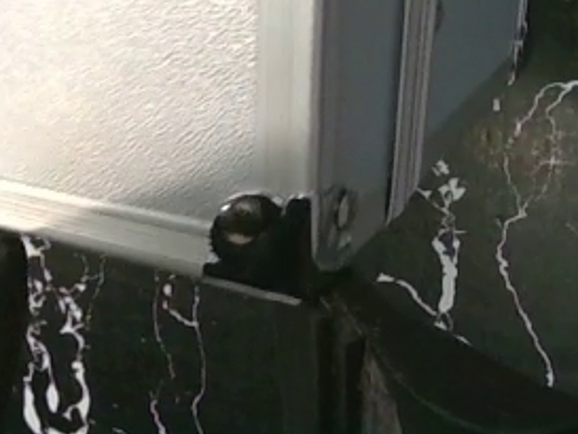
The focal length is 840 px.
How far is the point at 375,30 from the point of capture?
0.378 ft

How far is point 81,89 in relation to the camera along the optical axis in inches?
4.61

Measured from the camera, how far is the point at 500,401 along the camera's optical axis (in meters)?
0.077

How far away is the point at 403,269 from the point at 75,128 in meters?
0.183

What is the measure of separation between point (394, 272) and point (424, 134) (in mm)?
146

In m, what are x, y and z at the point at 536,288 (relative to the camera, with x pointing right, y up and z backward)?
(0.076, -0.022, -0.271)

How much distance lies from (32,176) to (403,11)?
6.2 centimetres

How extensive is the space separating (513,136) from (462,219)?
1.25 inches

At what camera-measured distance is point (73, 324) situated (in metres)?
0.362

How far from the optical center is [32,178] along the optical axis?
0.127 meters

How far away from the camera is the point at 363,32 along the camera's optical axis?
0.111 meters

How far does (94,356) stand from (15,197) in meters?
0.245

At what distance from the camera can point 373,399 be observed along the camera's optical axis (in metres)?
0.081

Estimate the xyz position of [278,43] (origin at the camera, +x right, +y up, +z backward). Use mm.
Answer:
(-1, 22, -103)

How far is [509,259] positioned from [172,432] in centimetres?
16.7

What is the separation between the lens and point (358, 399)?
0.086 meters

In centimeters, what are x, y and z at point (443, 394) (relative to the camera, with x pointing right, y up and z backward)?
(1.4, -1.6, -7.9)

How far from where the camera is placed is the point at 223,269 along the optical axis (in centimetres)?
11.7
